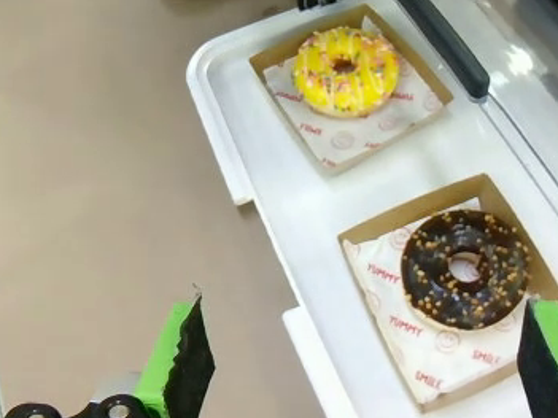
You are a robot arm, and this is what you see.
**Which horizontal direction in the camera image points from the chocolate donut at (469, 234) toward the yellow sprinkled donut at (345, 67): left or right?**
Left.

**If a pointer moved straight across the picture from left to right, would it pass the chocolate donut at (469, 234) before the yellow sprinkled donut at (345, 67)?**
No.

